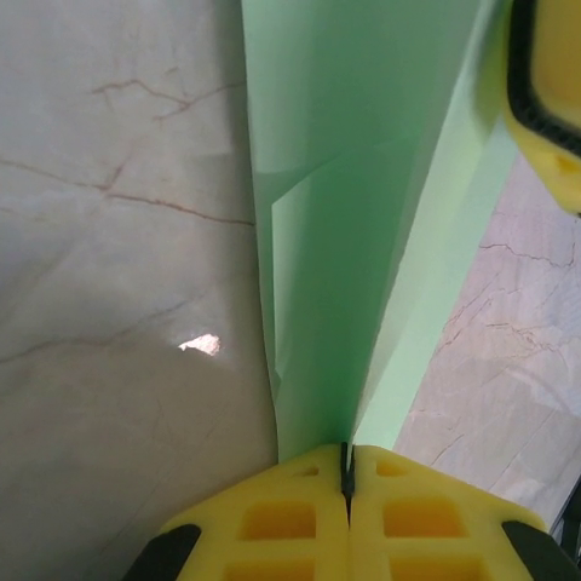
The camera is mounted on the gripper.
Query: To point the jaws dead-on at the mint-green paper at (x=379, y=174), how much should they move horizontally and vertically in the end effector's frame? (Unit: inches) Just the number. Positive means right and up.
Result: 0.2, 2.2
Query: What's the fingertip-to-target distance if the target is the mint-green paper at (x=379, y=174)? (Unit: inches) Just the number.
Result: 2.2
